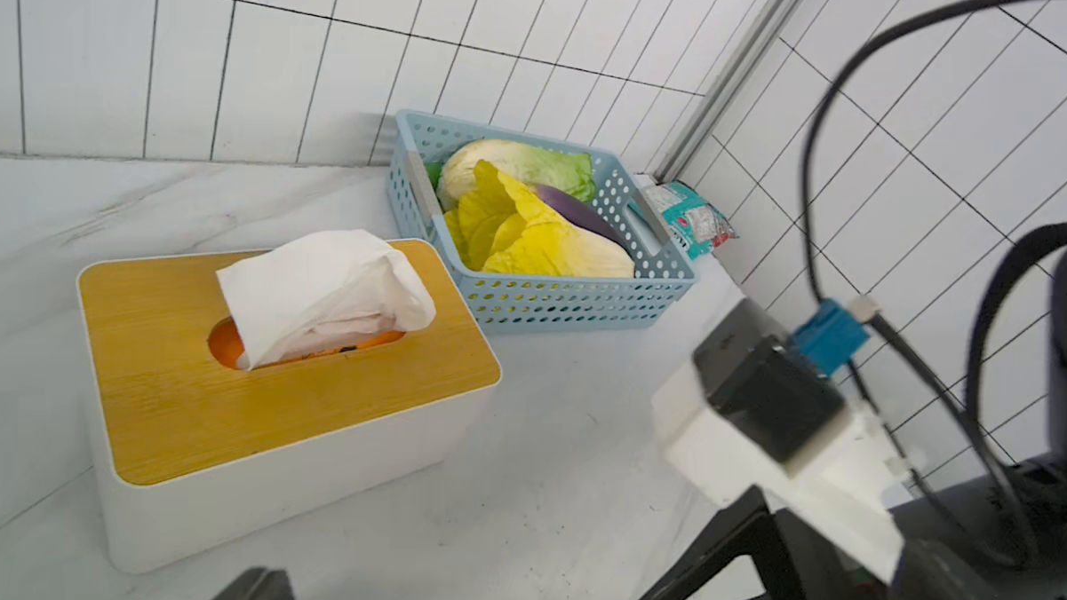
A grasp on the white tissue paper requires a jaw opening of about 0.066 m.
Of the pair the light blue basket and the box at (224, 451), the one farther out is the light blue basket.
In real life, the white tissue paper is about 0.104 m long.
